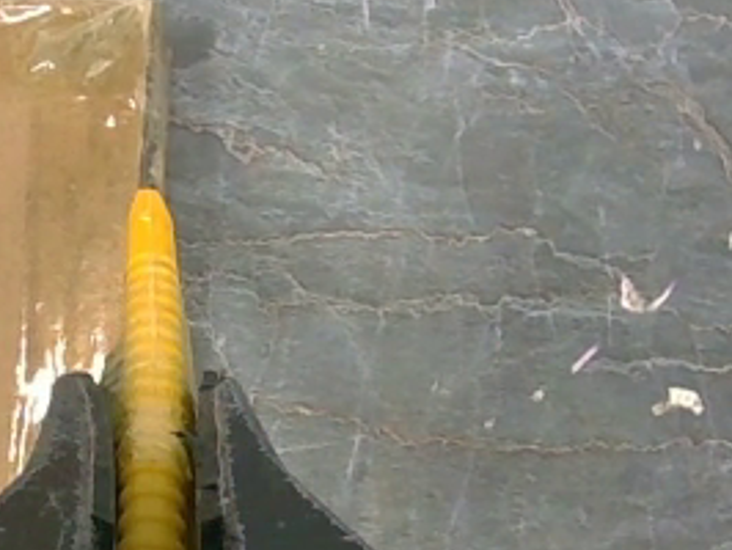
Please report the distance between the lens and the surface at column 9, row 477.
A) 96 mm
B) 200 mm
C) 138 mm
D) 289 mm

B

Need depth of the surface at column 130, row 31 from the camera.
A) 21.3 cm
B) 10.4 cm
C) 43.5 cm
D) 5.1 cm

A

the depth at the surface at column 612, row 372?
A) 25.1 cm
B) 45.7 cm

A

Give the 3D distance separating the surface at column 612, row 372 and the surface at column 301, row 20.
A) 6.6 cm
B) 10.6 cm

B

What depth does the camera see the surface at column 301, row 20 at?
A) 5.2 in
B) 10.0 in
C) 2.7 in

B

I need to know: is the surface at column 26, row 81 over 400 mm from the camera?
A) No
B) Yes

A

